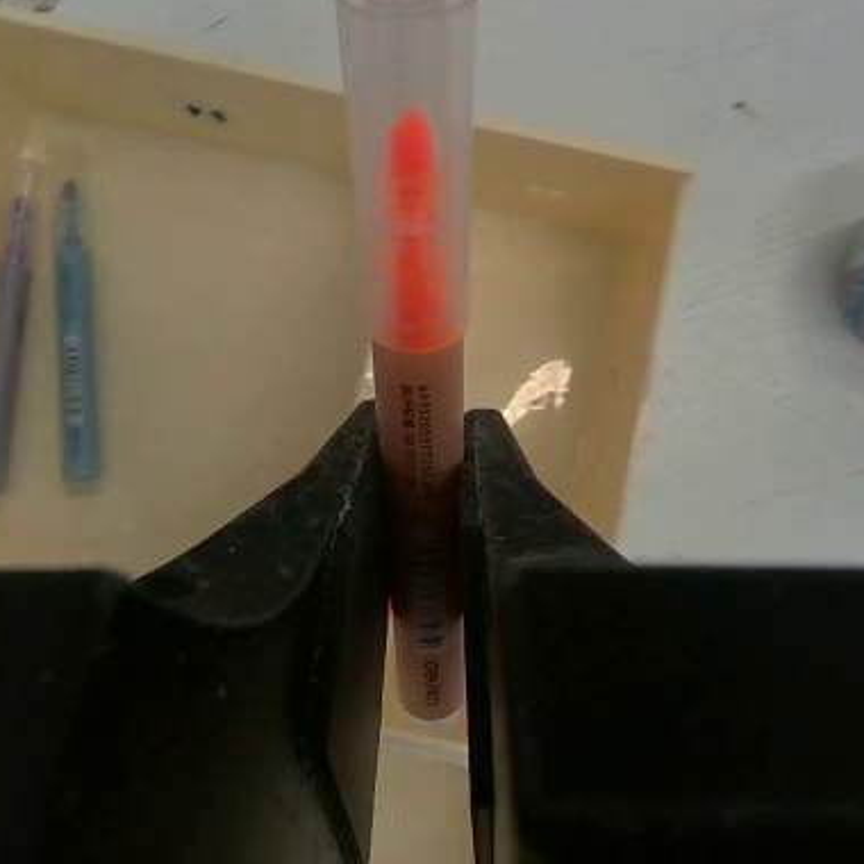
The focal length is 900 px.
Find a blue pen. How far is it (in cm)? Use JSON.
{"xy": [69, 262], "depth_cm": 29.7}
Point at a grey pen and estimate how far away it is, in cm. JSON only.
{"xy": [14, 262], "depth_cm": 30.0}
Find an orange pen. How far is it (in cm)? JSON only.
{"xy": [408, 32], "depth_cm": 8.3}
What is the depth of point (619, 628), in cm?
3.3
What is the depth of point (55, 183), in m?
0.308
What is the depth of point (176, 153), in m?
0.313
